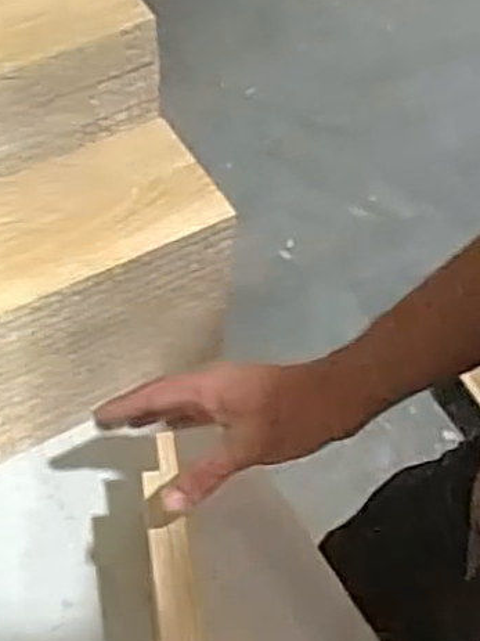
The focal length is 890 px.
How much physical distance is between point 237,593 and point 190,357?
19.5 centimetres

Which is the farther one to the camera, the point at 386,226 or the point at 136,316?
the point at 386,226

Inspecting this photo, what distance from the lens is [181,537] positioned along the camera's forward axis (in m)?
0.588

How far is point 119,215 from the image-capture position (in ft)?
2.107

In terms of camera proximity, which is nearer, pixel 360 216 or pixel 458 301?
pixel 458 301

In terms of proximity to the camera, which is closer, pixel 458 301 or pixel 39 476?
pixel 458 301

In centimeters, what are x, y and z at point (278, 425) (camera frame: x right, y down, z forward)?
(2.3, 6.6, 57.1)

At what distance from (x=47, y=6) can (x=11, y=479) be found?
1.231 ft

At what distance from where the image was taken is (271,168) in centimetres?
200.3

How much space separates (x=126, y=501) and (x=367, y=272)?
1.417 m

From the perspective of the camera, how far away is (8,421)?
69.4cm

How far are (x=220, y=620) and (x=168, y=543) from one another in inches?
4.54

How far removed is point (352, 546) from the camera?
2.650 feet

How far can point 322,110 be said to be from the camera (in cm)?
227.5

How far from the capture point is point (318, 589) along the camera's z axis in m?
0.701

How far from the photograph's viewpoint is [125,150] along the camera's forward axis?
0.674 metres

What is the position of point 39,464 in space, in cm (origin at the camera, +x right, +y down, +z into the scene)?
(-16.8, 12.1, 72.9)

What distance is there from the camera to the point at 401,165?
6.879ft

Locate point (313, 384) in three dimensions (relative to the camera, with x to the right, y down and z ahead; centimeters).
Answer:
(4.5, 4.0, 57.3)

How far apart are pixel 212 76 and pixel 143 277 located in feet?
5.652

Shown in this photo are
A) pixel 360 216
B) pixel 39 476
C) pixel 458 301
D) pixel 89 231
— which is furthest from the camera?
pixel 360 216

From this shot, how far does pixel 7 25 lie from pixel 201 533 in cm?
40.4

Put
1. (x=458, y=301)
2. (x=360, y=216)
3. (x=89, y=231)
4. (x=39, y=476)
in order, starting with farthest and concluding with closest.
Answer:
1. (x=360, y=216)
2. (x=39, y=476)
3. (x=89, y=231)
4. (x=458, y=301)
